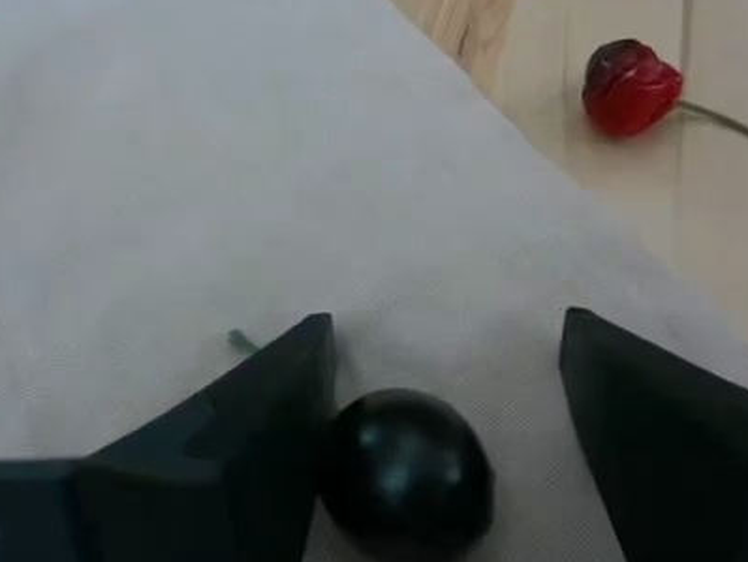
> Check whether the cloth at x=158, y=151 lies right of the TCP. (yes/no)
No.
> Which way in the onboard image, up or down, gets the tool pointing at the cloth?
up
